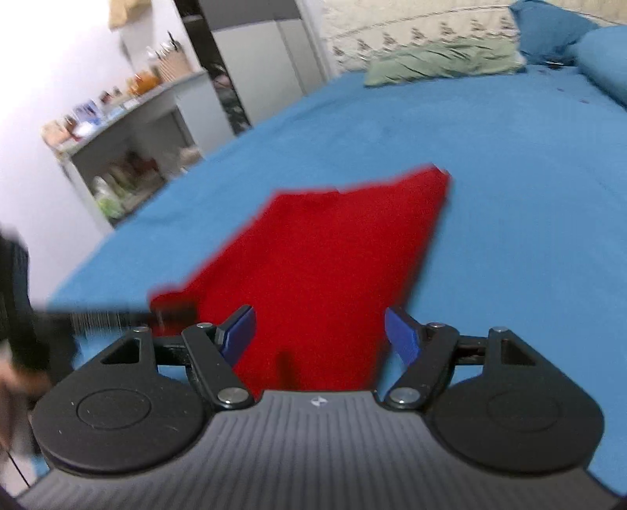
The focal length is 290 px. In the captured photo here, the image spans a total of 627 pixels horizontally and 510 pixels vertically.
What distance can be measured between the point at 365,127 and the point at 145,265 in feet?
1.852

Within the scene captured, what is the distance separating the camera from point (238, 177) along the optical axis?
0.639 meters

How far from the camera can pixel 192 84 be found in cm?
91.6

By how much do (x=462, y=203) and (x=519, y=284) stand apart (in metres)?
0.138

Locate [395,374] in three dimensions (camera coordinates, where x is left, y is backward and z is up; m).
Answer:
(-0.049, -0.168, -0.080)

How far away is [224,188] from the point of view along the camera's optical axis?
0.613 metres

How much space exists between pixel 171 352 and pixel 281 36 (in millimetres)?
1796

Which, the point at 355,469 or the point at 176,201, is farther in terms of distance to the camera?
the point at 176,201

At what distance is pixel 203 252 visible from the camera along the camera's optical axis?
1.386 ft

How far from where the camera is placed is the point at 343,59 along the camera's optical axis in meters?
1.448

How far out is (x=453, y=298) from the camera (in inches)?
8.59

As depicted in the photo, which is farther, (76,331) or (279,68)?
(279,68)

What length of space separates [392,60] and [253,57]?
69.0cm

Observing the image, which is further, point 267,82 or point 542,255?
point 267,82

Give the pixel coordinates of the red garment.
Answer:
(325,266)

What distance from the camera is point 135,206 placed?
1.114 meters

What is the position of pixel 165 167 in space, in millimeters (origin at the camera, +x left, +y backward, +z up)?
(738, -1234, 388)

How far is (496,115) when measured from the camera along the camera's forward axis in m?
0.497
